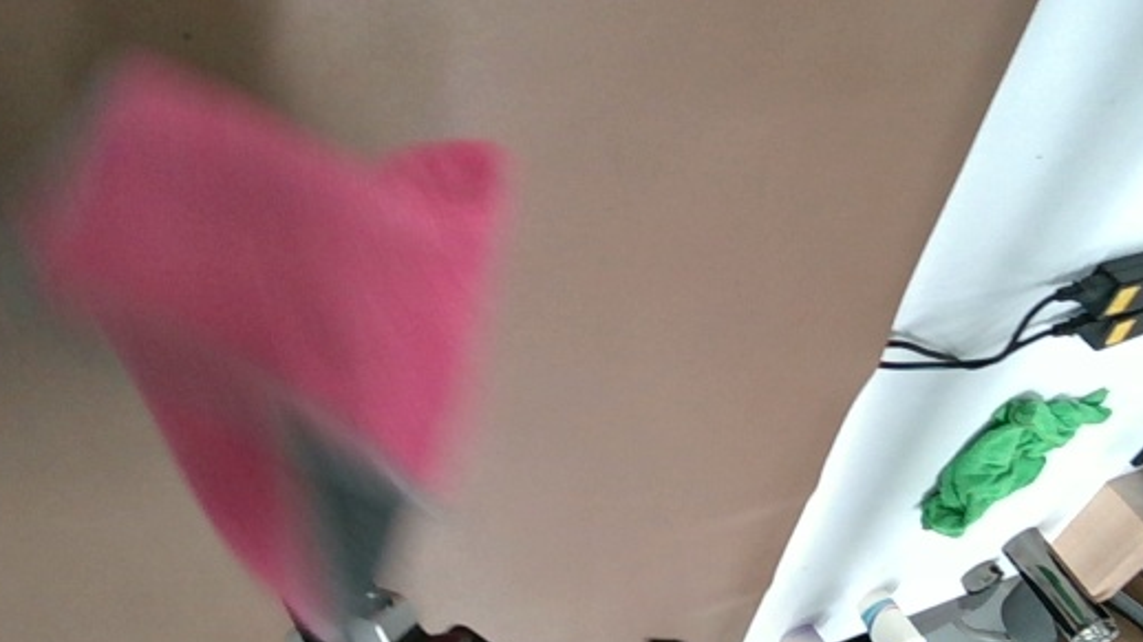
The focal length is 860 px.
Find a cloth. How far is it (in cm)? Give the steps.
Pixel: (1027, 429)
Endpoints: (923, 523), (1071, 397)
Apparent size = √((1071 - 923)² + (523 - 397)²) = 194 px
Physical size ≈ 21.1 cm
Distance from the camera = focal length · physical size / apparent size = 860 · 21.1 / 194 = 93.5 cm
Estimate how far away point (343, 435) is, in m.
0.223
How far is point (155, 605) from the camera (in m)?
0.562
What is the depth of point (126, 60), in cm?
31.9
